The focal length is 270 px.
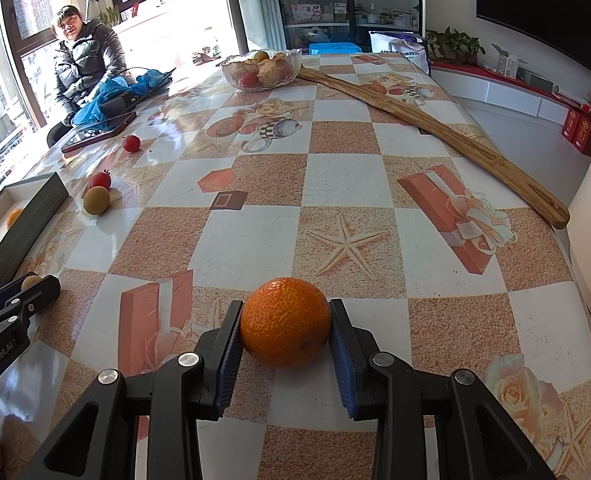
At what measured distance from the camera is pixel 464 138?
202 mm

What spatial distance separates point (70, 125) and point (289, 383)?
1.65 meters

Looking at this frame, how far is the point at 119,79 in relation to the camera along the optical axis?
0.40 meters

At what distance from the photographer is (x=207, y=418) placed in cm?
6.2

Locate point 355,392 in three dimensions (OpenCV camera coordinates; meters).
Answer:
(0.017, 0.043, 0.068)

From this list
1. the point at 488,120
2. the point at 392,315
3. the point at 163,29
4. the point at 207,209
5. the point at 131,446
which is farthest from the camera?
the point at 488,120

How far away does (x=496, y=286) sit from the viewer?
0.12 meters

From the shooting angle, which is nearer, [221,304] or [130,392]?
[130,392]

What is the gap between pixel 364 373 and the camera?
72 millimetres

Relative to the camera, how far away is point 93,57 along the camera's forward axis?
0.87 meters

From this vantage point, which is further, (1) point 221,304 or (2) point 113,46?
(2) point 113,46

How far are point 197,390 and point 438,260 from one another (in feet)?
0.44

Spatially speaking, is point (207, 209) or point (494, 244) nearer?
point (494, 244)

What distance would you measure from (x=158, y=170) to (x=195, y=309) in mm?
164

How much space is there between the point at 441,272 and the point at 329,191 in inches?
3.64

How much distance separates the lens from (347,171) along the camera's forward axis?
0.655 ft

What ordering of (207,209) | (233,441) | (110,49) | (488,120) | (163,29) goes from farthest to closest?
(488,120) → (163,29) → (110,49) → (207,209) → (233,441)

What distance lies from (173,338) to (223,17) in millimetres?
1600

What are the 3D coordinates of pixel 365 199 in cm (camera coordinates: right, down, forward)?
(4.7, -2.7, 17.8)

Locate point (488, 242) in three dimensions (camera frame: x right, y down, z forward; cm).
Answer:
(12.3, 0.2, 14.3)

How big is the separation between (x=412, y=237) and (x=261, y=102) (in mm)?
267

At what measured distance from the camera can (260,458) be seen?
86 millimetres

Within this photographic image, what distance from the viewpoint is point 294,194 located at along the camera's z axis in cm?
18.9
